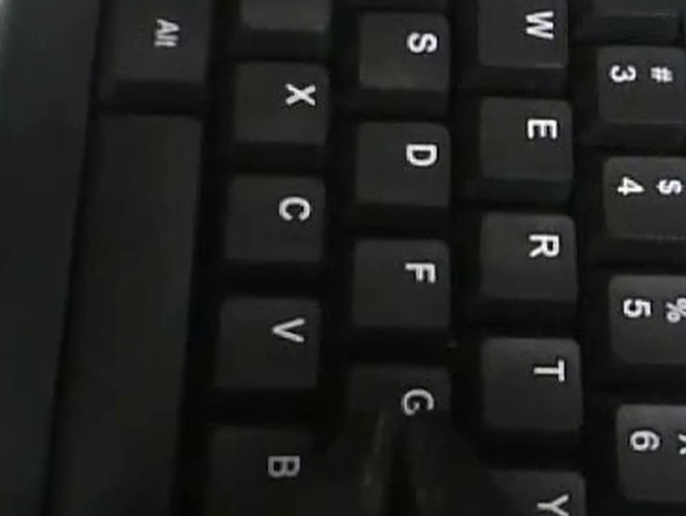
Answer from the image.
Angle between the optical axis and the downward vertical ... 16 deg
